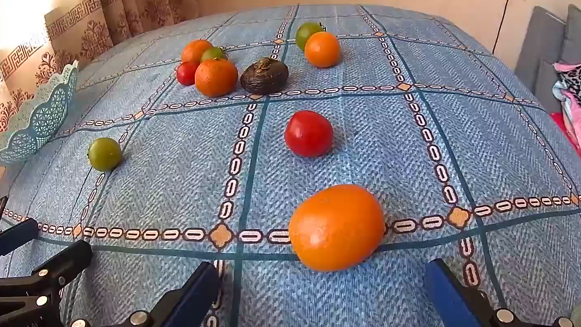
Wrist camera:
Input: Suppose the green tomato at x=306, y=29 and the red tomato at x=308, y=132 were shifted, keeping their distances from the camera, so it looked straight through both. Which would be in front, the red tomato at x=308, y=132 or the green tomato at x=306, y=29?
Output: the red tomato
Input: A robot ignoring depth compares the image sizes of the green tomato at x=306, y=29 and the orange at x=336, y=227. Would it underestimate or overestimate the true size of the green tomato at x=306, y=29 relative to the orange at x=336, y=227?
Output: underestimate
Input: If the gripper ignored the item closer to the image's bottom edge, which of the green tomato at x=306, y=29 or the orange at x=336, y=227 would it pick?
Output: the green tomato
